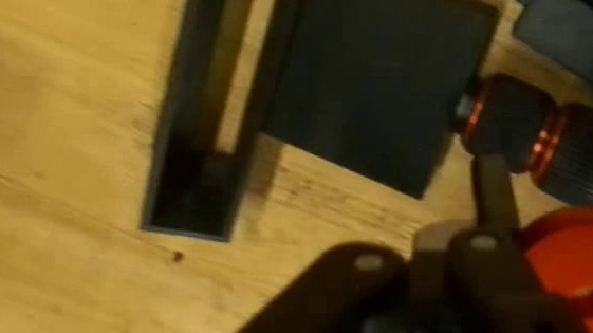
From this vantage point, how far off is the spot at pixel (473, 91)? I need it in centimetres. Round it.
Its depth is about 29 cm.

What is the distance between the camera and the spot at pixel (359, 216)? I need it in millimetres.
Roughly 356 mm.

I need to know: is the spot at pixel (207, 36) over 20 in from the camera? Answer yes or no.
No.

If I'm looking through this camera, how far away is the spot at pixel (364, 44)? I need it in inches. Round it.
Roughly 11 in.

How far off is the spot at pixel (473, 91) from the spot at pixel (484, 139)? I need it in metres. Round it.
I'd say 0.02 m.

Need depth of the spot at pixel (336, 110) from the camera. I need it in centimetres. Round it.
Roughly 30 cm from the viewpoint.

